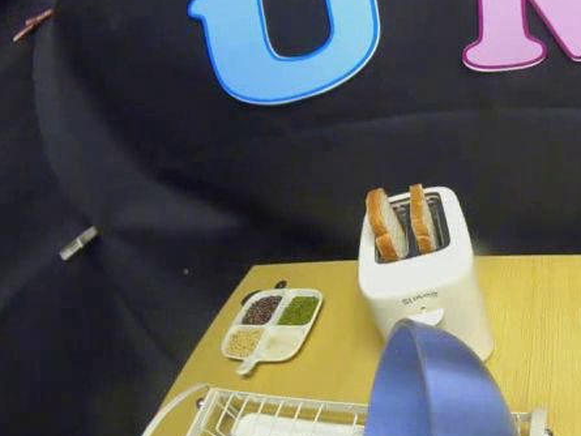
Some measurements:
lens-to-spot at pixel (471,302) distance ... 15.2 in.
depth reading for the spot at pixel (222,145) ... 31.0 in.
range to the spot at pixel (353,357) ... 21.1 in.
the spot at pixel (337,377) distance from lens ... 20.3 in.
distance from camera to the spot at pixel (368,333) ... 22.2 in.
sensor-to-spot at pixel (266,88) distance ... 27.2 in.
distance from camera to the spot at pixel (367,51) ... 23.6 in.
